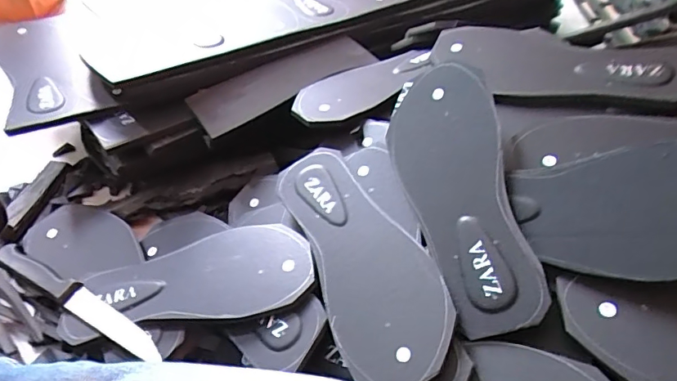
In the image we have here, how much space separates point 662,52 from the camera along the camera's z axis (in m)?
0.446

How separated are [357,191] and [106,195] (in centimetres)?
34.7

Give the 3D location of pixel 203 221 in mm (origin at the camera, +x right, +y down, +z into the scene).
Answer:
(-150, 35, 519)

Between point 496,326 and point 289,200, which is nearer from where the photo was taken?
point 496,326

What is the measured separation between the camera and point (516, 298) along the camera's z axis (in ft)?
1.184

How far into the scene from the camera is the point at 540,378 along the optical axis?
1.115 feet

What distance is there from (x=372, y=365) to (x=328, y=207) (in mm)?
156

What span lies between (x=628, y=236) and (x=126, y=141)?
0.493 meters

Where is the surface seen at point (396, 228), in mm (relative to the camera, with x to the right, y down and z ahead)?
(53, 35, 426)

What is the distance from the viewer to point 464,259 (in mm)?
392

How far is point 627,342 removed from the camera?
1.091 ft

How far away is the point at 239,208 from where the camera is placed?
1.752 ft

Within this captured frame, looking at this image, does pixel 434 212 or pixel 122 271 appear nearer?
pixel 434 212

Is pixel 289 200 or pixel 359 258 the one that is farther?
pixel 289 200

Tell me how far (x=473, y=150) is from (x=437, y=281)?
0.119 meters

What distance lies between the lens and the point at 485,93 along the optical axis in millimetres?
421

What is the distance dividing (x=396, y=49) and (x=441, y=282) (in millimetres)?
365

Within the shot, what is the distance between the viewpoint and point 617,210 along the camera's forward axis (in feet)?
1.168

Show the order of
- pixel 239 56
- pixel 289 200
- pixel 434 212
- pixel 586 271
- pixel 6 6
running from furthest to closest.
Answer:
pixel 6 6 > pixel 239 56 > pixel 289 200 > pixel 434 212 > pixel 586 271

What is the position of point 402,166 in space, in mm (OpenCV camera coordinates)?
(63, -24, 456)

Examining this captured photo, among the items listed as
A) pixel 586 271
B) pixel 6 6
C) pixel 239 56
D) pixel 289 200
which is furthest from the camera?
pixel 6 6

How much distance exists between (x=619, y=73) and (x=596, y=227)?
17.5 cm

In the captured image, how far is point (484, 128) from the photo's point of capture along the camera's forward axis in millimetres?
412
